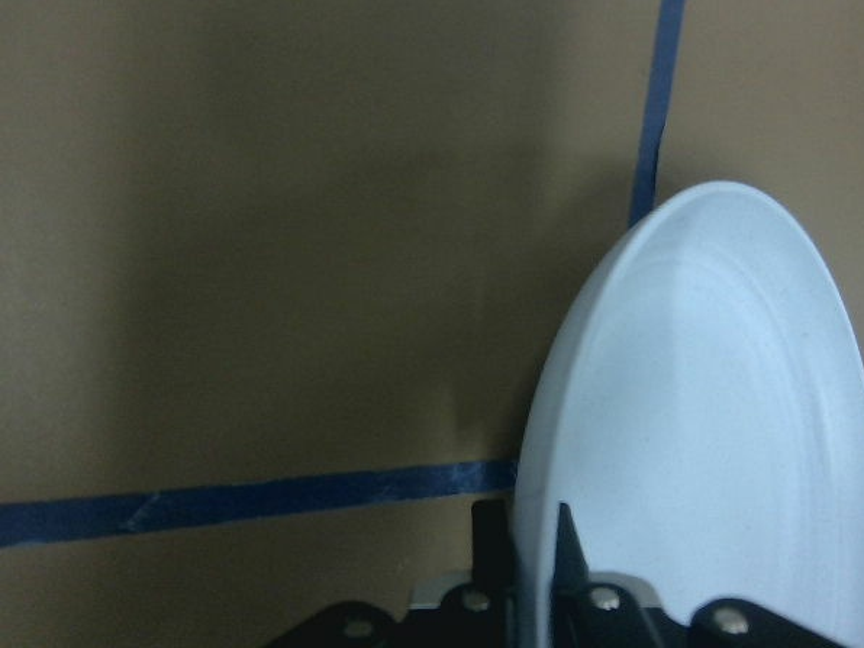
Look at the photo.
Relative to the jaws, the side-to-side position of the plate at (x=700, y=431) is 63 mm to the right.
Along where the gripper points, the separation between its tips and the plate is 62 mm.
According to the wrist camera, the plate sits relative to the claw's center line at 9 mm up.
